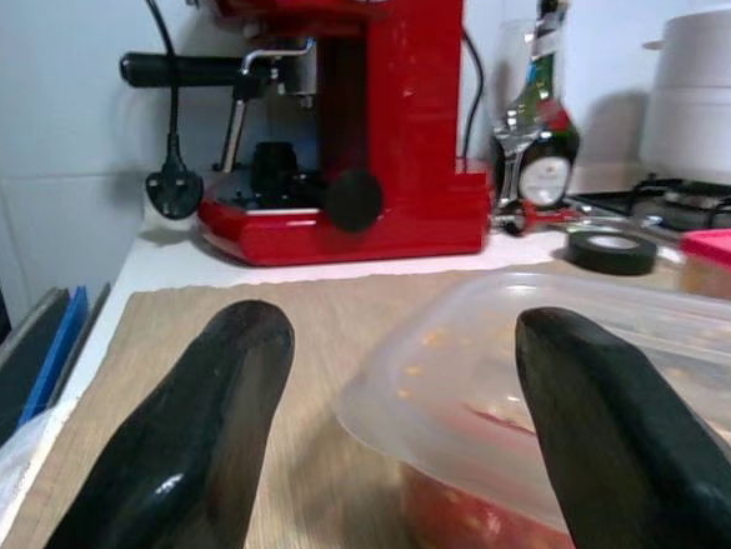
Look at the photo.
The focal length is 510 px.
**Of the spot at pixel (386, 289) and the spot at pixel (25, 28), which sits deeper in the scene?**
the spot at pixel (25, 28)

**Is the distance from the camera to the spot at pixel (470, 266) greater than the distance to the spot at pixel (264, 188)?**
no

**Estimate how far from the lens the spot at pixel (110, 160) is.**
about 55.5 centimeters

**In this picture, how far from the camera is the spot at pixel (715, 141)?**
about 52.1 centimeters

